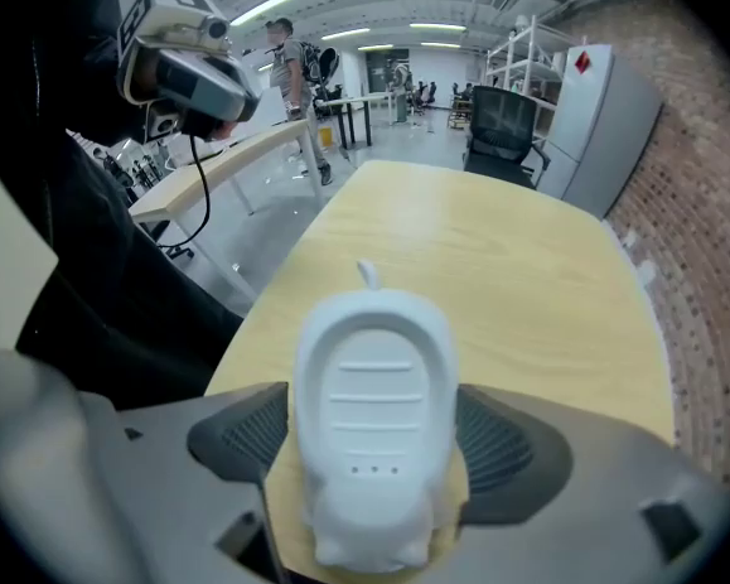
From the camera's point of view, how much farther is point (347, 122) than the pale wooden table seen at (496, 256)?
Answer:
258.5 cm
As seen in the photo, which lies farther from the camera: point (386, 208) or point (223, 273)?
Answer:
point (223, 273)
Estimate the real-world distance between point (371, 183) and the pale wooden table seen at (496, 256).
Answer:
23.6 cm
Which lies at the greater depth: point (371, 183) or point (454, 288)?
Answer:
point (371, 183)
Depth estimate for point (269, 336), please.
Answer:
16.2 cm
